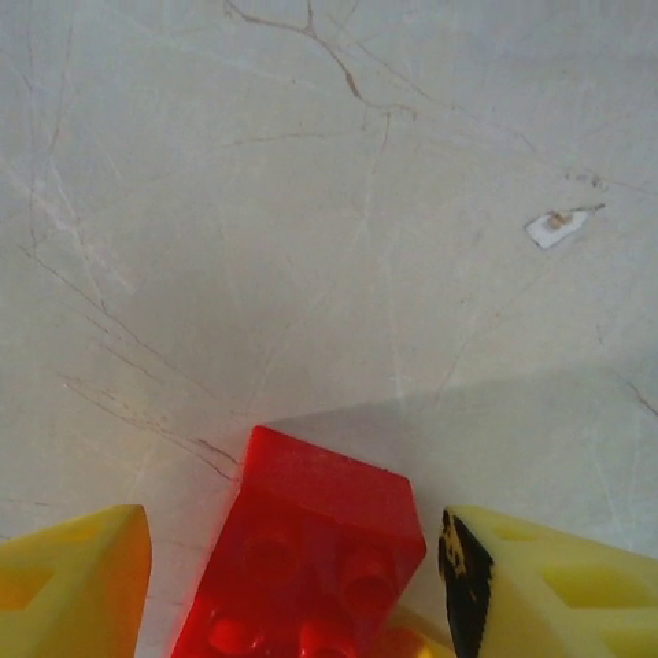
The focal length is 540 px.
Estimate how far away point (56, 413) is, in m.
0.10
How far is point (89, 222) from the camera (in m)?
0.09
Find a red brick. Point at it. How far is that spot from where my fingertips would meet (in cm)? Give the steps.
Where the fingertips would meet: pixel (294, 533), depth ≈ 9.3 cm
Red brick: pixel (313, 549), depth ≈ 8.4 cm
Ahead = object depth - fingertip depth = 8.4 - 9.3 = -0.9 cm
Right of the fingertips ≈ 0.3 cm
Down from the fingertips ≈ -0.1 cm
Total distance = sqrt(ahead^2 + right^2 + down^2) = sqrt((-0.9)^2 + 0.3^2 + (-0.1)^2) = 1.0 cm
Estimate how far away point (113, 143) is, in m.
0.08
